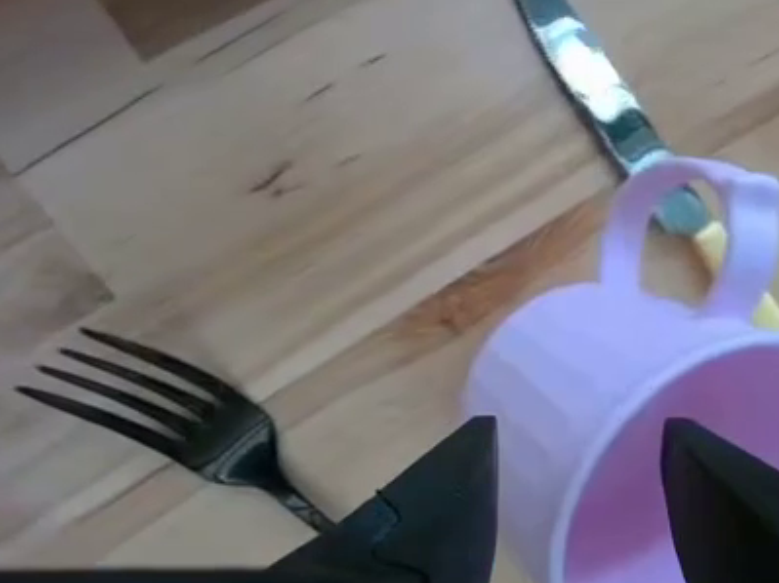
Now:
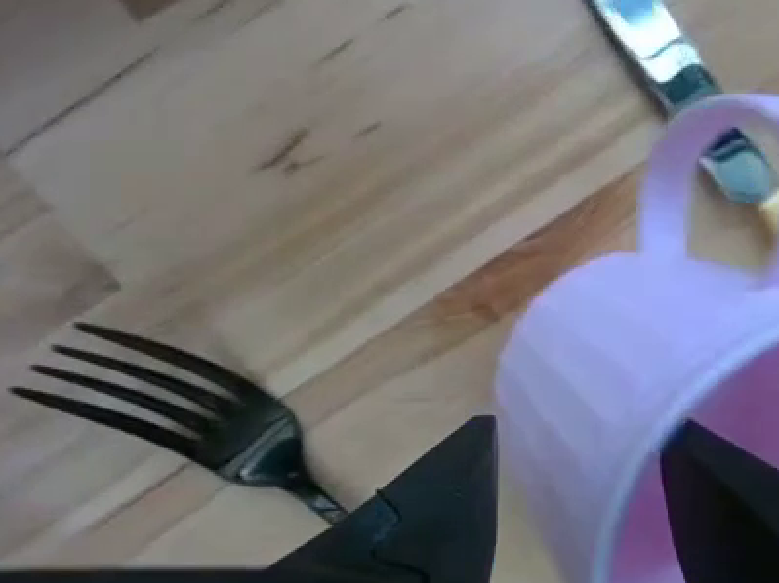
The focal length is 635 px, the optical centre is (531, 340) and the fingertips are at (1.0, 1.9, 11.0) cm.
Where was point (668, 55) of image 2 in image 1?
[610, 96]
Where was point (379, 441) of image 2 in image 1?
[350, 444]
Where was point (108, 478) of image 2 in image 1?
[93, 476]
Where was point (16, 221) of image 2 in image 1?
[21, 235]
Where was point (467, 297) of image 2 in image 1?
[433, 313]
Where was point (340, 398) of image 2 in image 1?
[314, 403]
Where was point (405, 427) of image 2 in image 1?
[375, 431]
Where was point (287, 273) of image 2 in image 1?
[269, 288]
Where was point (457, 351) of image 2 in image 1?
[424, 362]
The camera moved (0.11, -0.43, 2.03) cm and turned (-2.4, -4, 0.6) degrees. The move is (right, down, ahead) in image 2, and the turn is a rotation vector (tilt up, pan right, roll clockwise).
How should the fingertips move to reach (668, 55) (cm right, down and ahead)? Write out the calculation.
Match in image 1: (610, 96)
Lens distortion: small, but there's too little parallax to triangulate reliably
Estimated depth ≈ 17.0 cm
Right of the camera = (x − centre x) × depth ÷ focal length = (668 − 531) × 17.0 ÷ 635 = 3.7 cm
Down from the camera = (y − centre y) × depth ÷ focal length = (55 − 340) × 17.0 ÷ 635 = -7.6 cm
From the fingertips = (right, down, depth) − fingertips = (3.7, -7.6, 17.0) − (1.0, 1.9, 11.0) = (2.7, -9.5, 6.0) cm
If I closed now, would that point be between the fingertips? no
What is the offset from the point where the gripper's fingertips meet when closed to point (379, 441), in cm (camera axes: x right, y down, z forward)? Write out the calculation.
Match in image 1: (350, 444)
Lens distortion: small
Without the rotation = (350, 444) rotated by (2.4, 4, -0.6) degrees = (399, 417)
Parallax in y = 417 − 441 = -24 px
Pixels from centre = 417 − 340 = 77 px
Depth = (focal length × move down − pixels from centre × move ahead) ÷ parallax = (635 × (-0.43) − 77 × 2.03) ÷ (-24) = (-273.05 − 156.31) ÷ (-24) = -429.36 ÷ (-24) = 17.9 cm
Right of the camera = (x − centre x) × depth ÷ focal length = (379 − 531) × 17.9 ÷ 635 = -4.3 cm
Down from the camera = (y − centre y) × depth ÷ focal length = (441 − 340) × 17.9 ÷ 635 = 2.8 cm
From the fingertips = (right, down, depth) − fingertips = (-4.3, 2.8, 17.9) − (1.0, 1.9, 11.0) = (-5.3, 0.9, 6.9) cm
If I closed now, would that point be between the fingertips? no
